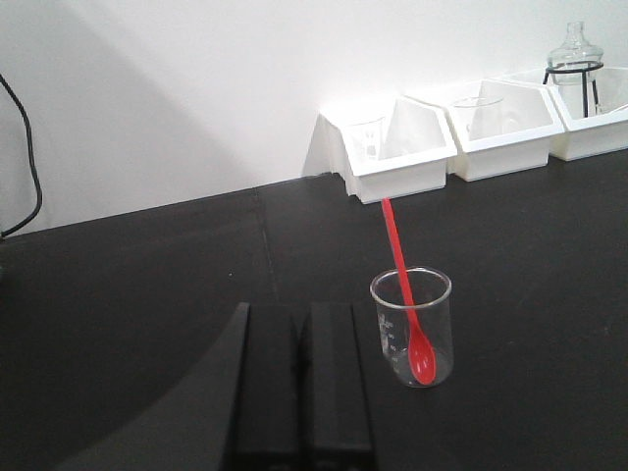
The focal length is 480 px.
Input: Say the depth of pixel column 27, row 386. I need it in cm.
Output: Pixel column 27, row 386 sits about 43.5 centimetres away.
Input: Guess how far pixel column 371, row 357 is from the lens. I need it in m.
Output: Roughly 0.095 metres.
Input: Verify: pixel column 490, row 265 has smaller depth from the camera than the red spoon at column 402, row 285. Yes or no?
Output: No
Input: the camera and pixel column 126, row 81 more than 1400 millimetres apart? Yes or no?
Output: No
